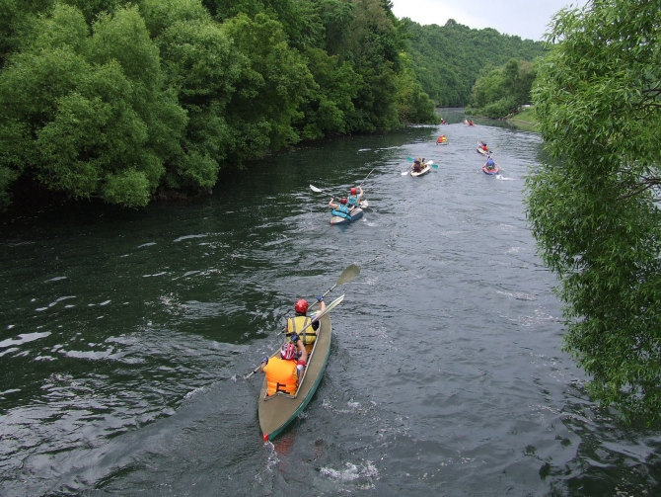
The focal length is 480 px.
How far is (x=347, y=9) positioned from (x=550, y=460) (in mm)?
71260

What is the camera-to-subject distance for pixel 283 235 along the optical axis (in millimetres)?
25859

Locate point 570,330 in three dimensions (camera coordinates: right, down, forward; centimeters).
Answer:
(553, 188, 1098)

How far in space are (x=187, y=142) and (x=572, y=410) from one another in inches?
1102

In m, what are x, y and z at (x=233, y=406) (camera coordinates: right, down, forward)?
(-2.52, 4.10, 12.38)

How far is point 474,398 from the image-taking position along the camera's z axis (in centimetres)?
1320

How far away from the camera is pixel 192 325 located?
16219mm

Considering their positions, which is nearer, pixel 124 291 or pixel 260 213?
pixel 124 291

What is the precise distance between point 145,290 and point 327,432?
1043 centimetres

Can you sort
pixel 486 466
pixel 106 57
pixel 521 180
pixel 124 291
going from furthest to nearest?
pixel 521 180 > pixel 106 57 > pixel 124 291 > pixel 486 466

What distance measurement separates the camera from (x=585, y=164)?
9227mm

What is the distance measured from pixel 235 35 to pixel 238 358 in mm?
33695

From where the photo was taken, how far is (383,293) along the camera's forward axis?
1927 centimetres

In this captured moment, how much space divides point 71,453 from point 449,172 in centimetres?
3895

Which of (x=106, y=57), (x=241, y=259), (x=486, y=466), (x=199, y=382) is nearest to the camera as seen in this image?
(x=486, y=466)

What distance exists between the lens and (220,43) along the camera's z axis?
1337 inches

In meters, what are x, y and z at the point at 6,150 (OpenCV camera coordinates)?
(-15.66, -4.72, 23.05)

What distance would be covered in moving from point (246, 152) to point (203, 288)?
2437 centimetres

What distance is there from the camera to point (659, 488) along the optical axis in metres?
10.0

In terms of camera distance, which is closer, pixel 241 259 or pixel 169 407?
pixel 169 407

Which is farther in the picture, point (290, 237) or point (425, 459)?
point (290, 237)

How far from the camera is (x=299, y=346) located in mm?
13812

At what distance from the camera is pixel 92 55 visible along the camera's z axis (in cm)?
2589
